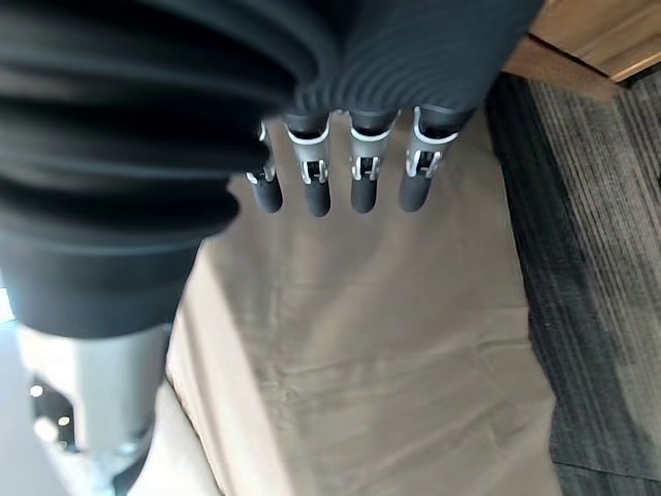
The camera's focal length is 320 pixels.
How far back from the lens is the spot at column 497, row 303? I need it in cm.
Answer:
46
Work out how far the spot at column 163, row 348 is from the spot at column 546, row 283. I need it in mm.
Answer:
729
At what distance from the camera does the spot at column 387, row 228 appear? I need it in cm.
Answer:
39
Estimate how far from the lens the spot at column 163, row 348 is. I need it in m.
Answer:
0.08
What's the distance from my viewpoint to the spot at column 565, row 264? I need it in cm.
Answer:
60
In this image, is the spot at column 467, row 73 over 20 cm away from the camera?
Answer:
No.
